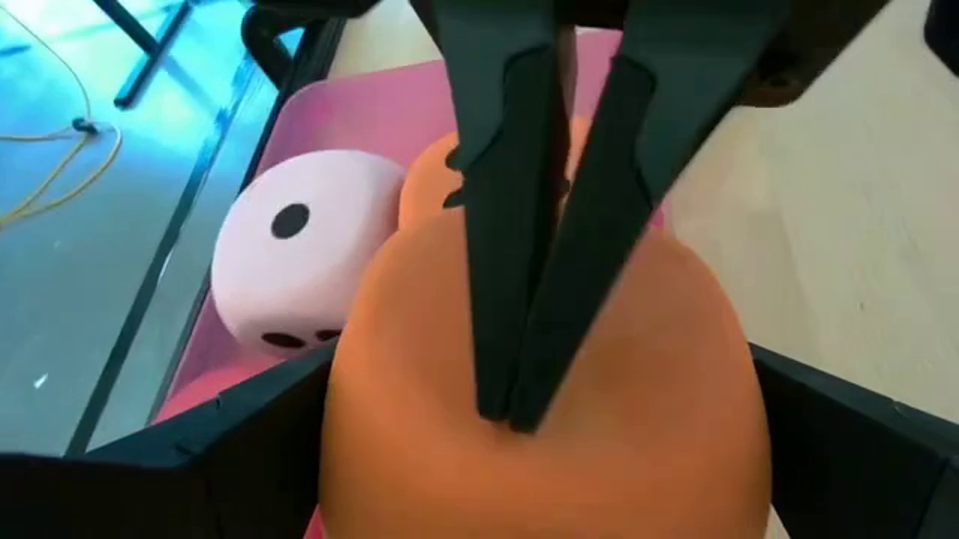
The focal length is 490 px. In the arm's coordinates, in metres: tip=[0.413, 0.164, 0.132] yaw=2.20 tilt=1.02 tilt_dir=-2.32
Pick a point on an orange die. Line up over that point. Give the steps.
Orange die: pixel (451, 391)
Where the gripper would land: (528, 358)
Gap right in the image ≈ -0.006 m
Gap up in the image ≈ -0.019 m
Image right, in the arm's axes = (cos(yaw), sin(yaw)) = (cos(2.20), sin(2.20)) = (-0.589, 0.808)
Image up, in the arm's axes = (-sin(yaw), cos(yaw)) = (-0.808, -0.589)
Move = gap right × image right + gap up × image up = -0.006 × (-0.589, 0.808) + (-0.019) × (-0.808, -0.589) = (0.019, 0.006) m
Goal = tip + move = (0.413, 0.164) + (0.019, 0.006) = (0.432, 0.170) m
Length of the move = √(0.019² + 0.006²) = 0.01992 m
Lined up before moving (within 0.02 m)? 0.01992 < 0.02, so yes
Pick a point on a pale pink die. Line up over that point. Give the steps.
Pale pink die: pixel (292, 246)
Where the gripper would land: (528, 358)
Gap right in the image ≈ -0.092 m
Gap up in the image ≈ 0.069 m
Image right, in the arm's axes = (cos(yaw), sin(yaw)) = (cos(2.20), sin(2.20)) = (-0.589, 0.808)
Image up, in the arm's axes = (-sin(yaw), cos(yaw)) = (-0.808, -0.589)
Move = gap right × image right + gap up × image up = -0.092 × (-0.589, 0.808) + 0.069 × (-0.808, -0.589) = (-0.002, -0.115) m
Goal = tip + move = (0.413, 0.164) + (-0.002, -0.115) = (0.411, 0.049) m
Length of the move = √((-0.002)² + (-0.115)²) = 0.115 m
Lined up before moving (within 0.02 m)? 0.115 ≥ 0.02, so no
